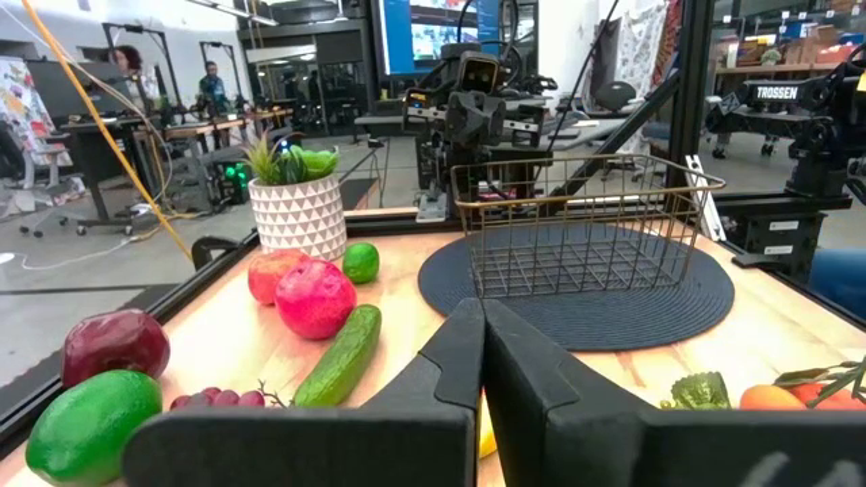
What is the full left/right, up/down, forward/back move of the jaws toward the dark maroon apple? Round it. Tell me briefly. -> About 28 cm left, 14 cm down and 22 cm forward.
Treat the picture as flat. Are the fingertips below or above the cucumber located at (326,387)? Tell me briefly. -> The fingertips appear above the cucumber located at (326,387) in the picture.
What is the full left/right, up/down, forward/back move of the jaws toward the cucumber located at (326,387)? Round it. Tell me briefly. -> About 9 cm left, 16 cm down and 18 cm forward.
